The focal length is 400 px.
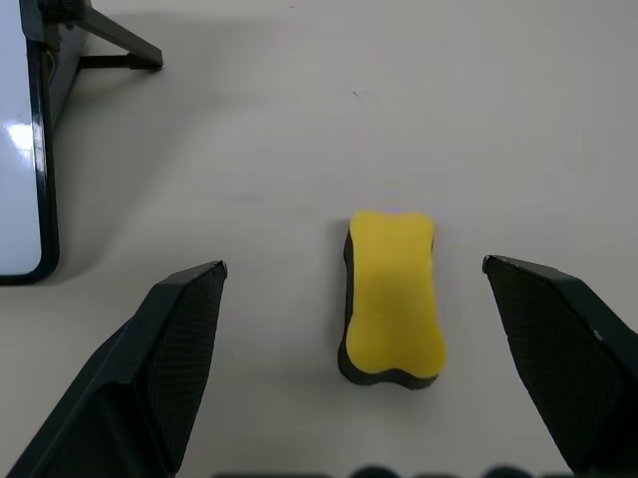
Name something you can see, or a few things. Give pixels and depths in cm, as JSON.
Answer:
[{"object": "eraser", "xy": [391, 296], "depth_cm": 15.2}]

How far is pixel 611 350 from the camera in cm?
6.1

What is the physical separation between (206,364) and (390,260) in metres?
0.093

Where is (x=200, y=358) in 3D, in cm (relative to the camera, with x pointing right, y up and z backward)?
(-2.4, -2.6, -8.3)

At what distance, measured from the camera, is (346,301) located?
0.528ft

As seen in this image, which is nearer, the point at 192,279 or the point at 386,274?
the point at 192,279

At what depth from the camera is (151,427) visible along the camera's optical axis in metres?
0.062

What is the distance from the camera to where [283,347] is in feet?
0.516

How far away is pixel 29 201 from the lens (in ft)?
0.510

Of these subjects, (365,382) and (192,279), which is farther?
(365,382)

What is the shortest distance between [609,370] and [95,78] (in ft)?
0.826

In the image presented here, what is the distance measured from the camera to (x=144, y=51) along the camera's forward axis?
198mm

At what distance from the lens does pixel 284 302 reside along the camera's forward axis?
6.64 inches

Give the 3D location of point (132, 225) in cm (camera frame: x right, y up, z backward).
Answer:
(-8.4, 0.6, -18.1)

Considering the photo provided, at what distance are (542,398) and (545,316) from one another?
1.7cm

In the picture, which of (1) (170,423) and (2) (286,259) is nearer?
(1) (170,423)

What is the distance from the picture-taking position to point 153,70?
221mm

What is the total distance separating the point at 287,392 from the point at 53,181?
0.417 feet
